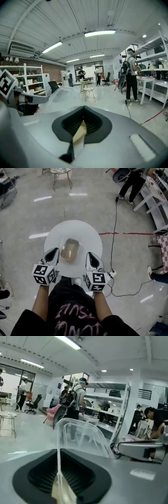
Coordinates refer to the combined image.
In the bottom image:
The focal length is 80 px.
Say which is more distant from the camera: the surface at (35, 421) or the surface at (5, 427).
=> the surface at (35, 421)
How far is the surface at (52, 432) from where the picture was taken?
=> ~2.23 meters
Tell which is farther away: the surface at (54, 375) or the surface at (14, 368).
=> the surface at (54, 375)
